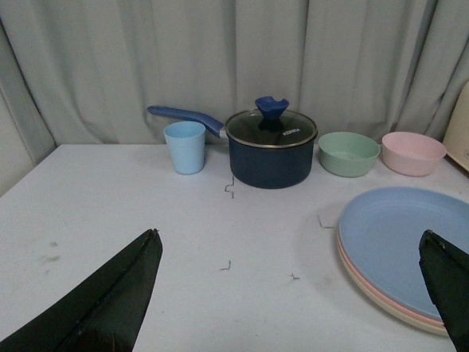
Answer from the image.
How far is it from the fingertips to the blue plate seen at [413, 236]?
A: 7.5 inches
B: 1.6 inches
C: 3.4 inches
D: 16.4 inches
D
